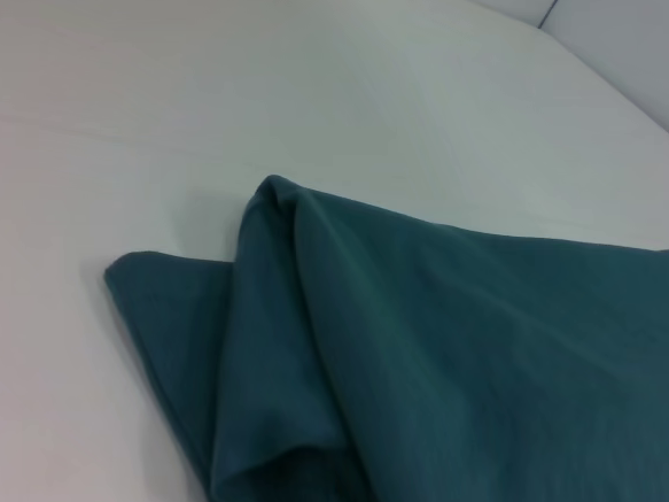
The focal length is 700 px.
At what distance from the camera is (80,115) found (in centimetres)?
36.3

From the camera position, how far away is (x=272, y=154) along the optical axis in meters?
0.421

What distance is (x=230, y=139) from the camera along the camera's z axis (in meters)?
0.414

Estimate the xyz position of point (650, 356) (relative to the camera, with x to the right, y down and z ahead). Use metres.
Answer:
(0.191, 0.064, 0.430)

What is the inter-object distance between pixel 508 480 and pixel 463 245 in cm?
17.9

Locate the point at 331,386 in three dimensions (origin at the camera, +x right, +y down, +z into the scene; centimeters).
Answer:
(-0.1, 5.5, 28.5)

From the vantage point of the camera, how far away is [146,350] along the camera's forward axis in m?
0.257

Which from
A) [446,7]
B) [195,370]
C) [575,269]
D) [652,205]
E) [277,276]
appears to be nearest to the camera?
[195,370]

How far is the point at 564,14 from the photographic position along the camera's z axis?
1.183 metres

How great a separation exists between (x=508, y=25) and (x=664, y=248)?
60.0 centimetres

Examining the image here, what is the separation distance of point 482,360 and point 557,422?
4.4 centimetres

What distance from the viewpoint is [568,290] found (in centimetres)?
45.3

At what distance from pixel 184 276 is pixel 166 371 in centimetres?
5.5

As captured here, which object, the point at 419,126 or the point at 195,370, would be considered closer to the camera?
the point at 195,370

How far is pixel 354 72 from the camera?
0.607 metres

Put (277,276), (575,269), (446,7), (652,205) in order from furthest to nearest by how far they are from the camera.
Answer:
1. (446,7)
2. (652,205)
3. (575,269)
4. (277,276)

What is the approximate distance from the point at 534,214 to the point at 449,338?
0.714ft

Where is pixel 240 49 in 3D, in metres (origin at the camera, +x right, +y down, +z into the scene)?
(-0.071, -0.152, 0.531)

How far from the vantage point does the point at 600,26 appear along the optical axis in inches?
44.33

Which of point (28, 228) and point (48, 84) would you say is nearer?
point (28, 228)

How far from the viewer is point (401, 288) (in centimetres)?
36.7

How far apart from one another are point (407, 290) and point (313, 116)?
0.586 feet

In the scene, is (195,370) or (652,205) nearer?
(195,370)
